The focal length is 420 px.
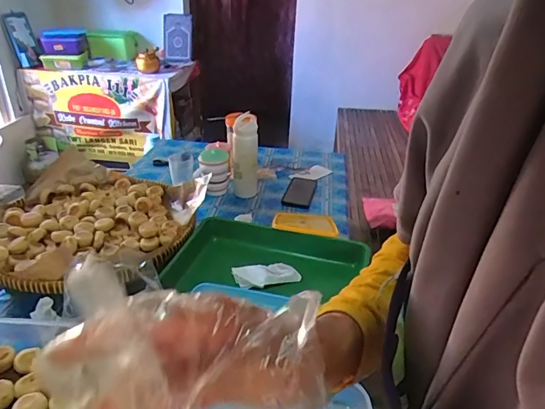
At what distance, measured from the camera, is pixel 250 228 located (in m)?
0.900

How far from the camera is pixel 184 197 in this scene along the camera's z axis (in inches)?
38.33

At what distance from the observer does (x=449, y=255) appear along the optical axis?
203mm

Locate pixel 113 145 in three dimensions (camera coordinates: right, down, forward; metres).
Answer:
(-0.977, -0.359, 2.570)

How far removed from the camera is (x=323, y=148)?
262.8 centimetres

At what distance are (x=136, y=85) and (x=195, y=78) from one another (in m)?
0.449

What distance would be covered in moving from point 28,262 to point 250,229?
430 millimetres

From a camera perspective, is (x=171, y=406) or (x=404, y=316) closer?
(x=171, y=406)

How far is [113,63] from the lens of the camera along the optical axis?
2.438 metres

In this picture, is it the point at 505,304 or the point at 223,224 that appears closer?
the point at 505,304

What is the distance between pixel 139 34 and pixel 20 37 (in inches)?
26.41

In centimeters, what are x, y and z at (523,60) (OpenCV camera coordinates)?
(8.9, -5.1, 15.4)

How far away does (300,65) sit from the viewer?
7.978 ft

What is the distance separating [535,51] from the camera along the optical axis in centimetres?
15.1

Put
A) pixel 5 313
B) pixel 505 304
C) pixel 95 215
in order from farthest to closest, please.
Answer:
pixel 95 215, pixel 5 313, pixel 505 304

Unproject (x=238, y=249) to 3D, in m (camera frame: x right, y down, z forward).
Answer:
(-0.071, 0.091, 0.858)

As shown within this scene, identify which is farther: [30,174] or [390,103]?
[390,103]

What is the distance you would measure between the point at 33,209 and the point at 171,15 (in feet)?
6.489

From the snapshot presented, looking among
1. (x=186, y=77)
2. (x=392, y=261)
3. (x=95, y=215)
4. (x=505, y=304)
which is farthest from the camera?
(x=186, y=77)

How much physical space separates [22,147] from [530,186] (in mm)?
2610

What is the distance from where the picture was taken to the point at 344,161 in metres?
1.386

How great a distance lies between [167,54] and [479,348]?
262.6cm

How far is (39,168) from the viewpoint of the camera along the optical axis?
239.3 centimetres
